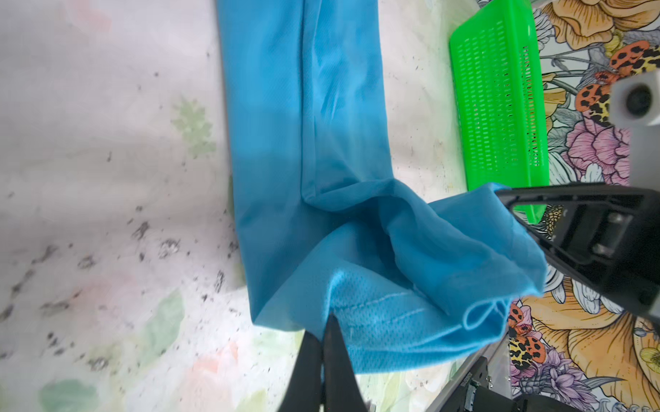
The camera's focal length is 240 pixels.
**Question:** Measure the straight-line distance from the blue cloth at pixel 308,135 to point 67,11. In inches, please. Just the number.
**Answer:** 5.6

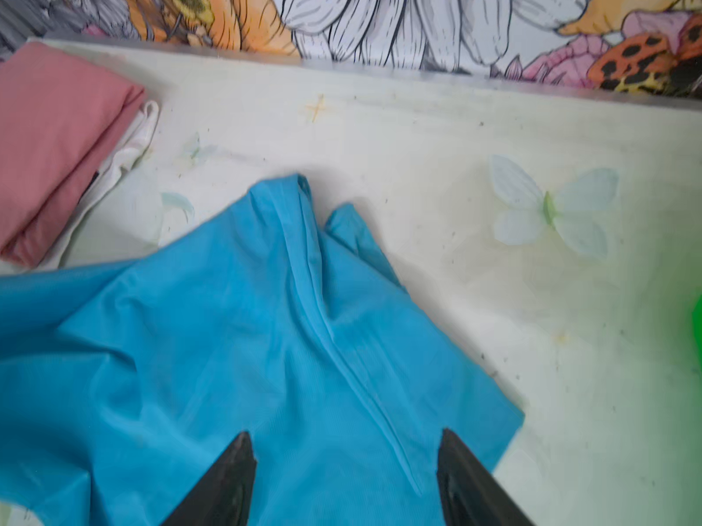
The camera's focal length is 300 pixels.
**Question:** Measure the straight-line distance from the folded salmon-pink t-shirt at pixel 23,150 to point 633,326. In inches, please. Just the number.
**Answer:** 23.6

